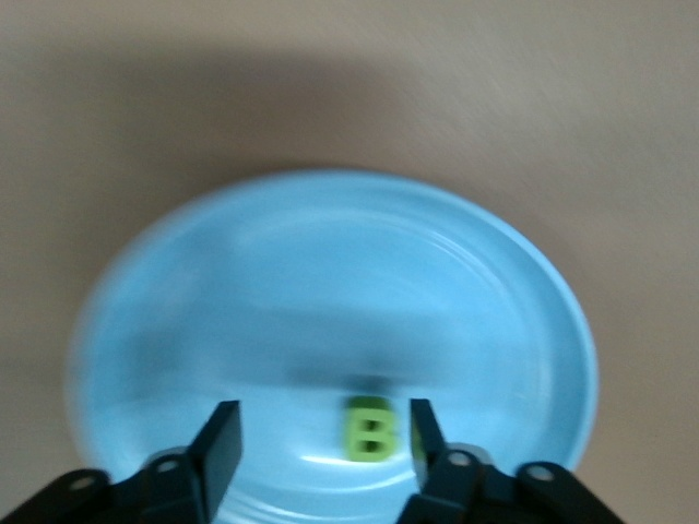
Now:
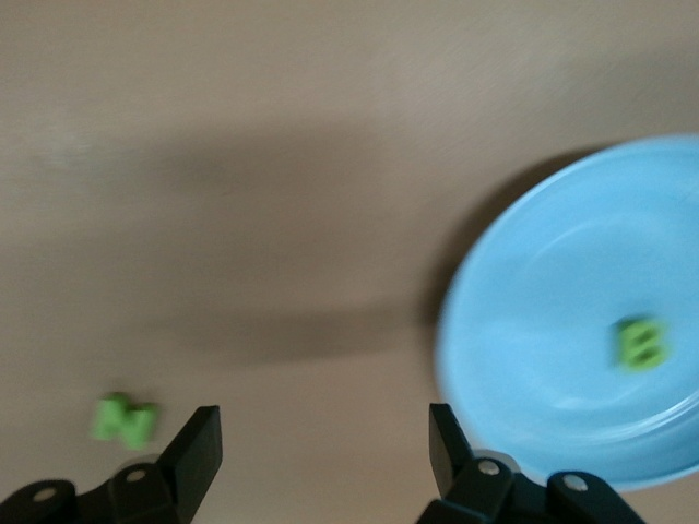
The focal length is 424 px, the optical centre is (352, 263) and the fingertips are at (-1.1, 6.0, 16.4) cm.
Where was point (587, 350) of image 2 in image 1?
[302, 420]
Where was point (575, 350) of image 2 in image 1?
[286, 416]
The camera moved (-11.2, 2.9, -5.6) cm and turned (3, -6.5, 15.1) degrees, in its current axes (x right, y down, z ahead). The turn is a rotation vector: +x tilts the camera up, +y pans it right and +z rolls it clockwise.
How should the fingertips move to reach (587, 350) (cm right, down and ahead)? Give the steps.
Same point in image 1: (302, 420)
Lens distortion: small
Without the rotation = (302, 420) rotated by (-3, 6.5, -15.1) degrees = (396, 447)
Shift in x = 396 - 587 = -191 px
Pixels from centre = 396 - 352 = 44 px
Depth = (focal length × move right - pixels from centre × move ahead) / shift = (424 × (-11.2) - 44 × (-5.6)) / (-191) = (-4748.8 - (-246.4)) / (-191) = -4502.4 / (-191) = 23.6 cm
Right of the camera = (x - centre x) × depth / focal length = (587 - 352) × 23.6 / 424 = 13.1 cm
Down from the camera = (y - centre y) × depth / focal length = (350 - 263) × 23.6 / 424 = 4.8 cm
From the fingertips = (right, down, depth) - fingertips = (13.1, 4.8, 23.6) - (-1.1, 6.0, 16.4) = (14.2, -1.2, 7.2) cm
Is that point where the fingertips would close? no
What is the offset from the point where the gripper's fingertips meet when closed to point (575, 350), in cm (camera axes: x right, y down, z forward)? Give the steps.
Same point in image 1: (286, 416)
Lens distortion: small
Without the rotation = (286, 416) rotated by (-3, 6.5, -15.1) degrees = (379, 446)
Shift in x = 379 - 575 = -196 px
Pixels from centre = 379 - 352 = 27 px
Depth = (focal length × move right - pixels from centre × move ahead) / shift = (424 × (-11.2) - 27 × (-5.6)) / (-196) = (-4748.8 - (-151.2)) / (-196) = -4597.6 / (-196) = 23.5 cm
Right of the camera ≈ 12.5 cm
Down from the camera ≈ 4.9 cm
From the fingertips = (right, down, depth) - fingertips = (12.5, 4.9, 23.5) - (-1.1, 6.0, 16.4) = (13.6, -1.1, 7.1) cm
Is that point where the fingertips would close? no
